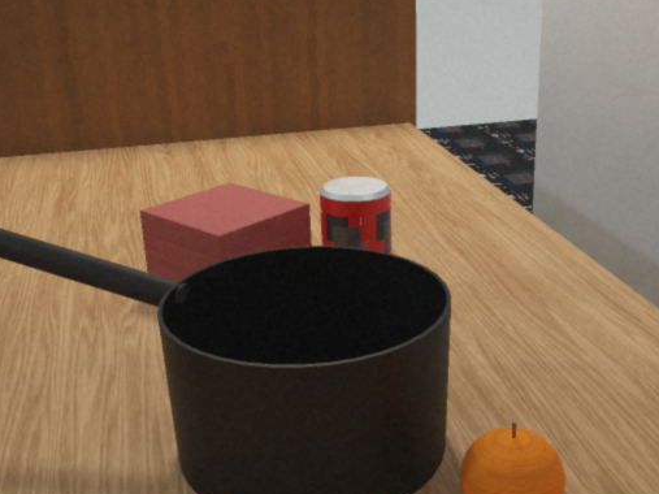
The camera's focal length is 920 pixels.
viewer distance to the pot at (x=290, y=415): 550 mm
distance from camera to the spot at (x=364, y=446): 566 mm
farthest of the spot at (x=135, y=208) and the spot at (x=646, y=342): the spot at (x=135, y=208)
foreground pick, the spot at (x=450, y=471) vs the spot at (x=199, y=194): the spot at (x=450, y=471)
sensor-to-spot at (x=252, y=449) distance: 565 mm
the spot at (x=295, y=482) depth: 569 mm
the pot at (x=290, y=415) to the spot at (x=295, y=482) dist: 49 mm
